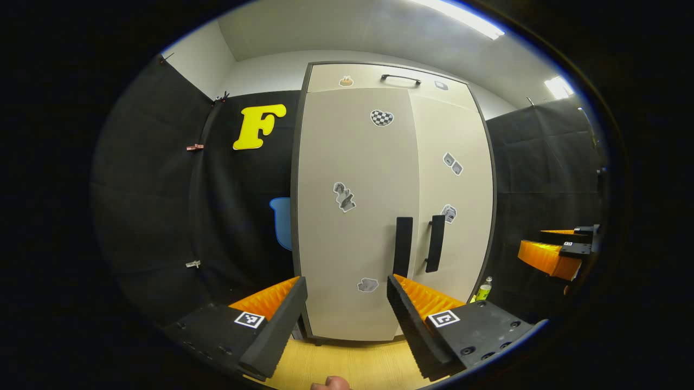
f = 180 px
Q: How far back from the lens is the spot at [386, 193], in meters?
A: Roughly 0.310 meters.
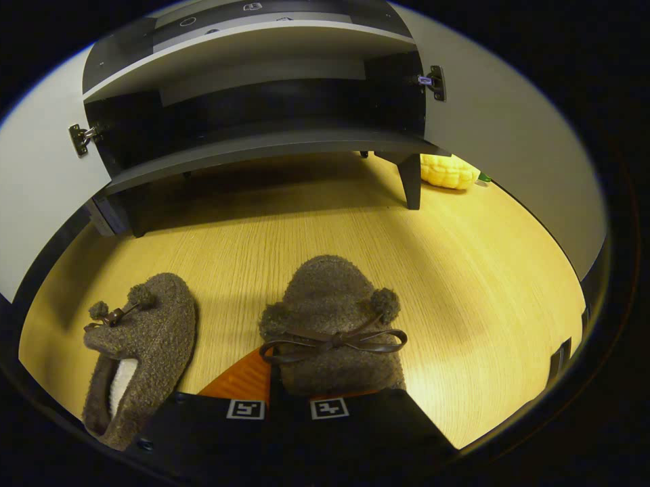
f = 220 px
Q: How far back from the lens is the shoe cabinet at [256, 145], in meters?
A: Roughly 0.220 meters.
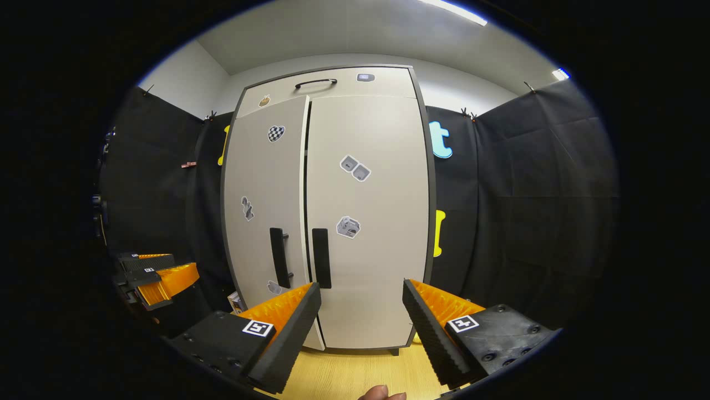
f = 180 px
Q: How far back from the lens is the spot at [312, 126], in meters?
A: Roughly 0.351 meters.
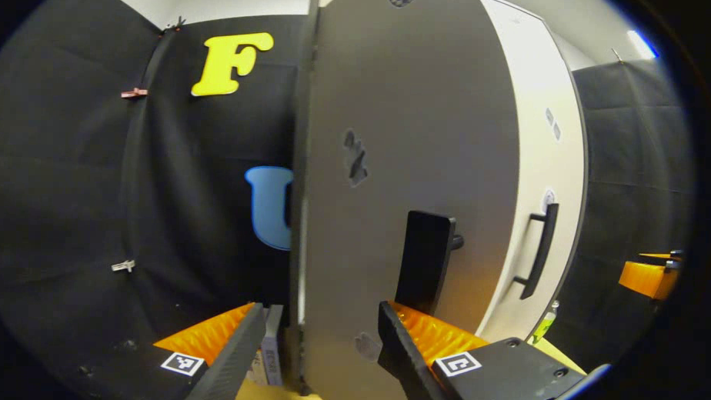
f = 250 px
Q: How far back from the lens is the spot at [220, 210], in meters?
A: Roughly 0.734 meters.
